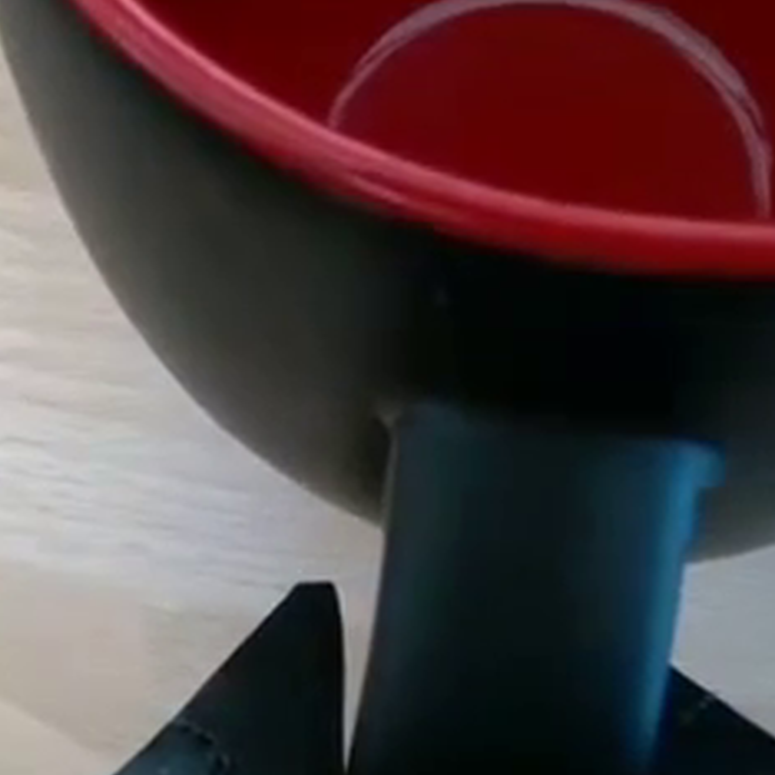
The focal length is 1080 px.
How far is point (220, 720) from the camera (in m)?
0.07
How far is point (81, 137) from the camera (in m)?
0.08
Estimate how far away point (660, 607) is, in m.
0.07
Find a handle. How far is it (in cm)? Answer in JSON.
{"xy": [541, 518], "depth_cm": 7.3}
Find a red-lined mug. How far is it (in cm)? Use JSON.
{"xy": [637, 180], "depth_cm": 14.5}
